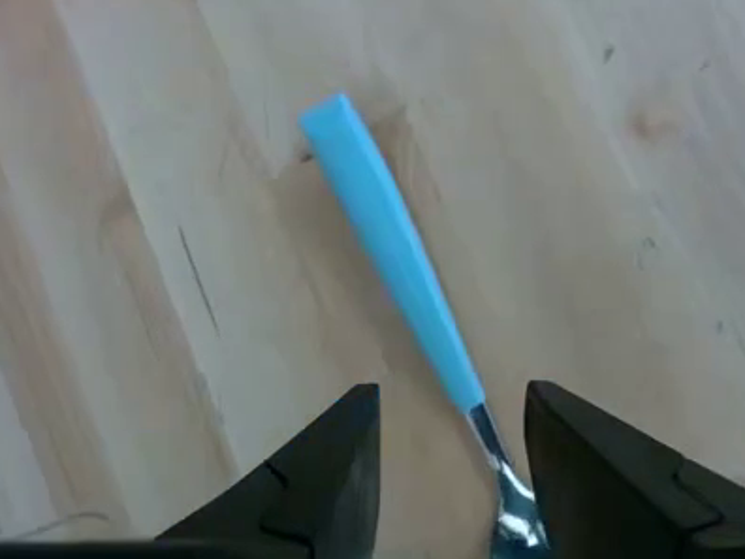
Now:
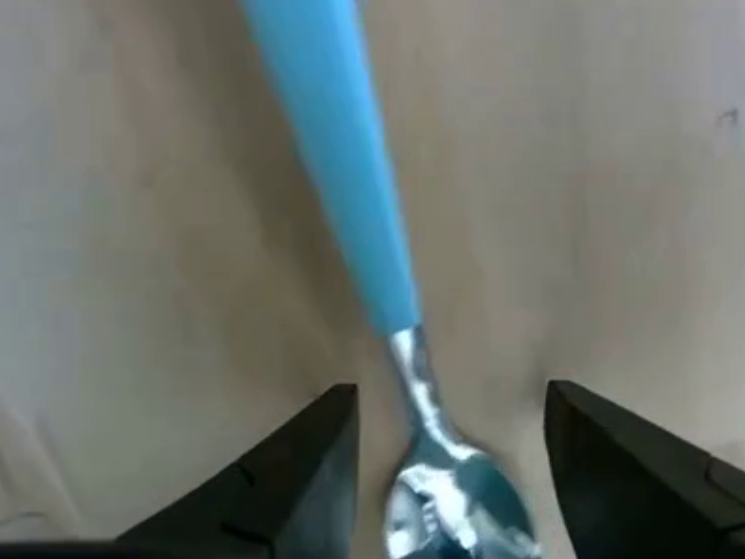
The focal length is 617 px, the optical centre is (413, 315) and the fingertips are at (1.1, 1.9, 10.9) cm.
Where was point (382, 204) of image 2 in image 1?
[436, 307]
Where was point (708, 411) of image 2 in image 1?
[724, 451]
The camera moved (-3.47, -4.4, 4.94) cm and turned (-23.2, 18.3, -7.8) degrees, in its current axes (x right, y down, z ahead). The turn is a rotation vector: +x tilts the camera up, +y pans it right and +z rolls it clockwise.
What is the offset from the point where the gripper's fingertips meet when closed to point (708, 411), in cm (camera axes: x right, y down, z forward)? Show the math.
Same point in image 1: (724, 451)
Lens distortion: small
Without the rotation = (724, 451) rotated by (23.2, -18.3, 7.8) degrees = (498, 220)
Disparity in x = 498 - 708 = -210 px
Pixels from centre = 498 - 413 = 85 px
Depth = (focal length * move right - pixels from centre * move ahead) / disparity = (617 * (-3.47) - 85 * 4.94) / (-210) = (-2140.99 - 419.9) / (-210) = -2560.89 / (-210) = 12.2 cm
Right of the camera = (x - centre x) * depth / focal length = (708 - 413) * 12.2 / 617 = 5.8 cm
Down from the camera = (y - centre y) * depth / focal length = (411 - 315) * 12.2 / 617 = 1.9 cm
Offset = (right, down, depth) - fingertips = (5.8, 1.9, 12.2) - (1.1, 1.9, 10.9) = (4.7, 0.0, 1.3) cm
If I closed now, would that point be between the fingertips? maybe
